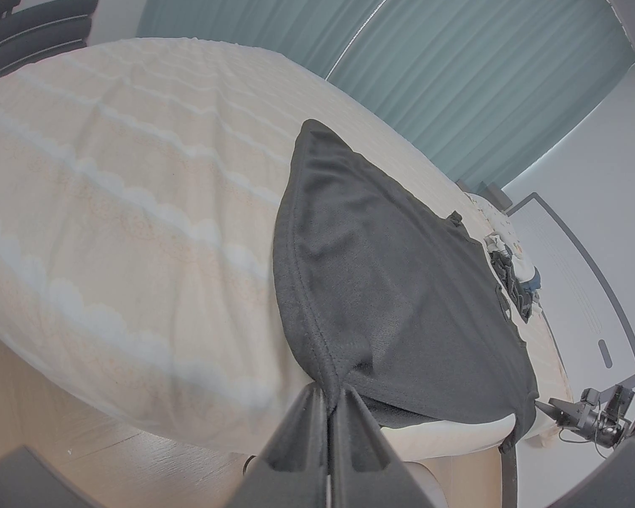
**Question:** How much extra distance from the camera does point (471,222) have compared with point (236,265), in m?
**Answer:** 0.610 meters

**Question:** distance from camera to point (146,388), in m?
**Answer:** 0.079 meters

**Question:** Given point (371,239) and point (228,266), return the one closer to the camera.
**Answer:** Point (228,266)

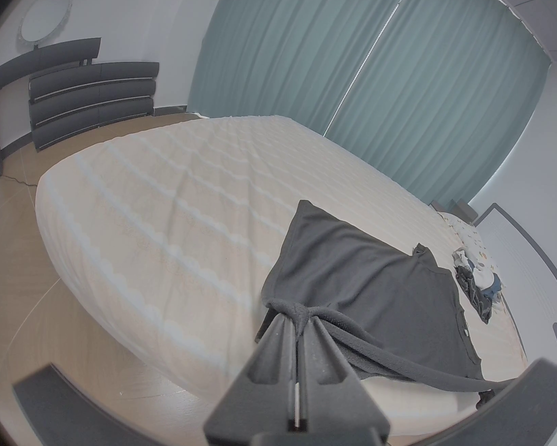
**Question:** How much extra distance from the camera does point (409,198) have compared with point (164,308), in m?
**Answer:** 0.838 meters

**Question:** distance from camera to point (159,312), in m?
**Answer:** 0.159 meters

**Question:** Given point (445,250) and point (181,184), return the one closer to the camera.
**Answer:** Point (181,184)

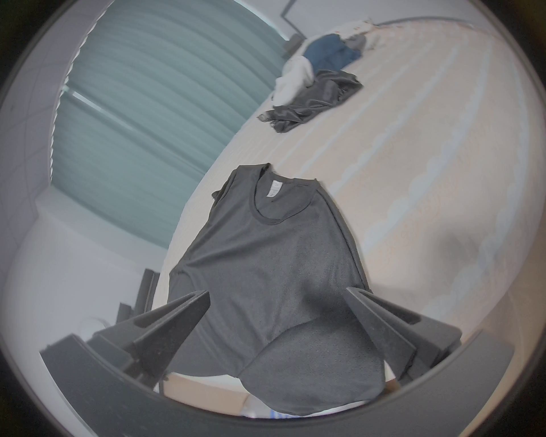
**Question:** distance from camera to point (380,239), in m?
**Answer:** 0.107 meters

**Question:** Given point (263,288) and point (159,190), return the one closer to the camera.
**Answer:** Point (263,288)

